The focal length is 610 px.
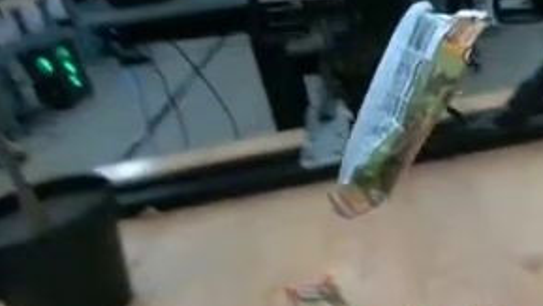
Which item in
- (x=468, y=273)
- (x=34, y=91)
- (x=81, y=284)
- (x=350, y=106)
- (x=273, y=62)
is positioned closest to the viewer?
(x=468, y=273)

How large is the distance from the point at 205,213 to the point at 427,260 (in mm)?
267

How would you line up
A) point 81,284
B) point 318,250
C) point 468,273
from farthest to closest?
point 318,250 > point 81,284 > point 468,273

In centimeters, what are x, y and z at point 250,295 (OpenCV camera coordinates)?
(-1.6, 11.2, 48.1)

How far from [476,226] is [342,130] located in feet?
0.825

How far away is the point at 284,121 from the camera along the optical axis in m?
1.079

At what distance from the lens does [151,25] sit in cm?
118.4

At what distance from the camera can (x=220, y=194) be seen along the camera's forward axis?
66.8cm

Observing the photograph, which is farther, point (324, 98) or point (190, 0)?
point (190, 0)

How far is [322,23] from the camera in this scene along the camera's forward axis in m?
0.378

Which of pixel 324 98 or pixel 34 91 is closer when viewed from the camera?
pixel 324 98

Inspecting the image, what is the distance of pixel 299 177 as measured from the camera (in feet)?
2.125

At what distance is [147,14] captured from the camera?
3.868 feet

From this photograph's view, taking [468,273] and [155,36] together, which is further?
[155,36]

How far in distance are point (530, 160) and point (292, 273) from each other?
0.261 m

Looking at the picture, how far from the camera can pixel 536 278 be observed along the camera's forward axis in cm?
39.7

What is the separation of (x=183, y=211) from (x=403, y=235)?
0.851ft

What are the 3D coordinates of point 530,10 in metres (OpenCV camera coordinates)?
(0.161, -0.090, 0.369)

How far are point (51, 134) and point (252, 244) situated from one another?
4.189 m

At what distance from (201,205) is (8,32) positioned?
15.779 ft

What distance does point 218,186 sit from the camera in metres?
0.667

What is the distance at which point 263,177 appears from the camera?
2.159ft

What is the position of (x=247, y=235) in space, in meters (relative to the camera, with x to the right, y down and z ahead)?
(-0.022, 0.078, 0.579)
